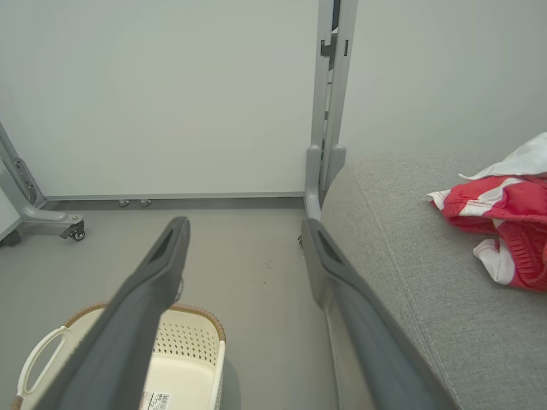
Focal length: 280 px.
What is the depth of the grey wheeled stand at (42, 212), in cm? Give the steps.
Actual span: about 27.9 cm
Edge pixels: (1, 188), (83, 236)
Span in the image = sqrt((83 - 1)^2 + (236 - 188)^2) = 95 px
Depth = focal length * actual span / span in the image = 280 * 27.9 / 95 = 82.2 cm
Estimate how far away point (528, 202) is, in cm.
24.5
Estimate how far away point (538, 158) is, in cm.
30.0
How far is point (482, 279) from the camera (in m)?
0.26
